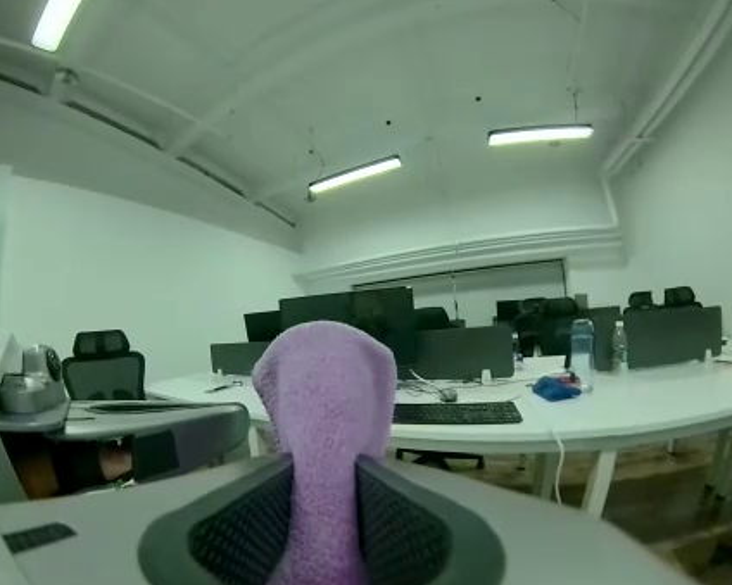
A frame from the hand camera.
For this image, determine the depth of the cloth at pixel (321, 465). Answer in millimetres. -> 86 millimetres, roughly.
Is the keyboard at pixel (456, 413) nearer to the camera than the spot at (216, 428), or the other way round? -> The spot at (216, 428) is closest.
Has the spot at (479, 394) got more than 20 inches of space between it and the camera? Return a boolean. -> True
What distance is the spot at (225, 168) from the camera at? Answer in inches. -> Maybe 132.6 inches.
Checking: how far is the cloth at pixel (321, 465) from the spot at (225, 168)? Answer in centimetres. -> Roughly 430.6 centimetres.
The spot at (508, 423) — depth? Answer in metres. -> I'd say 0.631 metres.
